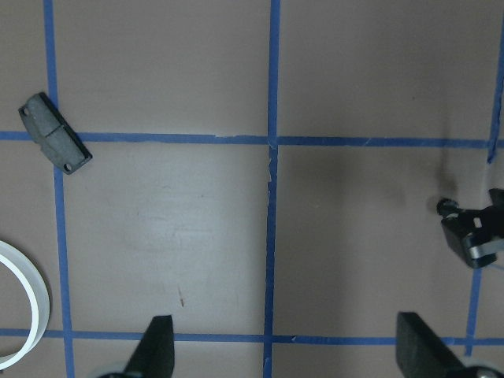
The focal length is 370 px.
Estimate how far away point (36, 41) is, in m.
0.389
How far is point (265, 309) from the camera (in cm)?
43.5
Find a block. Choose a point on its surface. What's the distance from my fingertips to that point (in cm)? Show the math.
Where the fingertips would meet: pixel (282, 321), depth: about 16.0 cm
Block: pixel (53, 135), depth: about 39.3 cm
Forward = object depth - fingertip depth = 39.3 - 16.0 = 23.3 cm
Right of the fingertips: about -22.9 cm
Down from the fingertips: about -11.7 cm
Distance = sqrt(forward^2 + right^2 + down^2) = sqrt(23.3^2 + (-22.9)^2 + (-11.7)^2) = 34.7 cm
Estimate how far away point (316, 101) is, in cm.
39.7
